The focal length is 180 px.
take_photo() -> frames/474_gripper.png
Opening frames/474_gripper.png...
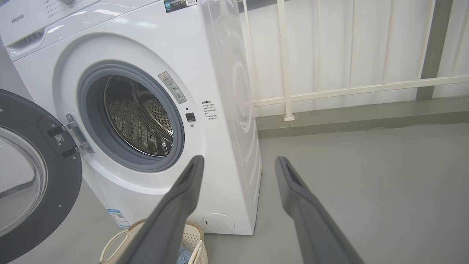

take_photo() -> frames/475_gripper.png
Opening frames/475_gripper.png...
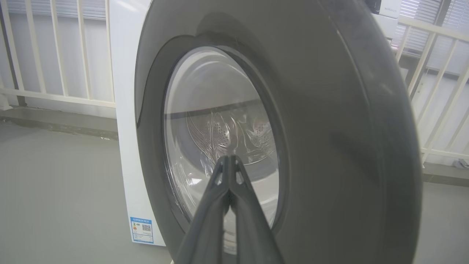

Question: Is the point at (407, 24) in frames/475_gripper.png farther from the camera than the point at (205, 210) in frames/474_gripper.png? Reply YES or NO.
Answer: YES

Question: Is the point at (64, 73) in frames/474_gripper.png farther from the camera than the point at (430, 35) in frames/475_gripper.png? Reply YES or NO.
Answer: NO

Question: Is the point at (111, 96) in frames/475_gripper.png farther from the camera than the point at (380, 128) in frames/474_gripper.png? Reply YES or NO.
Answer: YES

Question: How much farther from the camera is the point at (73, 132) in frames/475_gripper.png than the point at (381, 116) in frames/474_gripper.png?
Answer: 8.7 inches

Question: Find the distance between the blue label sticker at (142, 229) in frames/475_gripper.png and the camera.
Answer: 22.3 inches

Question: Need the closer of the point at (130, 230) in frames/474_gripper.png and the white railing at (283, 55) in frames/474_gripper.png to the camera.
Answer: the point at (130, 230) in frames/474_gripper.png

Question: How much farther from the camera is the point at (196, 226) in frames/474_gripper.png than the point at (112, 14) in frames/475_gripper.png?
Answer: 8.5 inches

